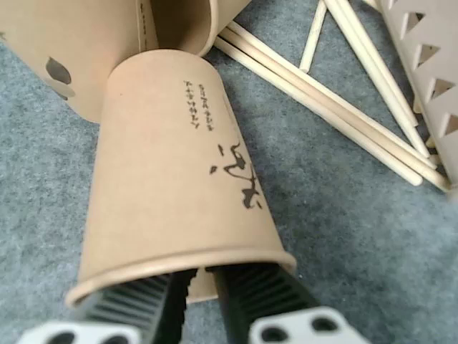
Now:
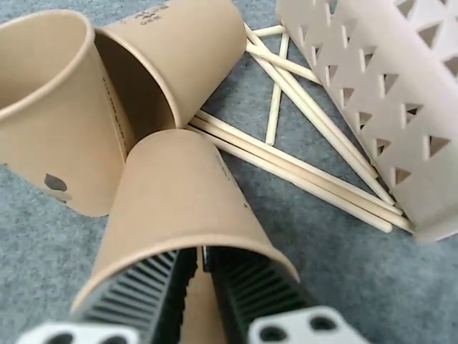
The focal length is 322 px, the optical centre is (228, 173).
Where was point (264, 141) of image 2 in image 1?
[298, 66]
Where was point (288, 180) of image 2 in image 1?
[317, 114]
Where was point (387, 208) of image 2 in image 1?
[421, 160]
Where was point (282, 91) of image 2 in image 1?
[328, 11]
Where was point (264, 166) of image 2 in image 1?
[294, 94]
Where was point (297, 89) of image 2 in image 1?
[345, 10]
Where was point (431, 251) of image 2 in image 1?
[455, 210]
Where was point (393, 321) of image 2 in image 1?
[403, 273]
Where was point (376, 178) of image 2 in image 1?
[416, 127]
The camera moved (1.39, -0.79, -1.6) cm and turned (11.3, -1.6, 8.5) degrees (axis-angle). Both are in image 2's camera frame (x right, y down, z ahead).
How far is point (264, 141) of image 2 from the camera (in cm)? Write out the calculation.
Match in image 1: (298, 66)
Lens distortion: small
With the camera's turn undone = (298, 66) rotated by (-11.3, 1.6, -8.5) degrees = (293, 123)
Parallax in x = 293 - 264 = 29 px
Pixels from centre = 293 - 228 = 65 px
Depth = (focal length · move right - pixels from centre · move ahead) / parallax = (322 · 1.39 - 65 · (-1.6)) / 29 = (447.58 - (-104)) / 29 = 551.58 / 29 = 19.0 cm
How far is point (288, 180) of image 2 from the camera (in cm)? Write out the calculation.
Match in image 1: (317, 114)
Lens distortion: small
With the camera's turn undone = (317, 114) rotated by (-11.3, 1.6, -8.5) degrees = (320, 165)
Parallax in x = 320 - 288 = 32 px
Pixels from centre = 320 - 228 = 92 px
Depth = (focal length · move right - pixels from centre · move ahead) / parallax = (322 · 1.39 - 92 · (-1.6)) / 32 = (447.58 - (-147.2)) / 32 = 594.78 / 32 = 18.6 cm
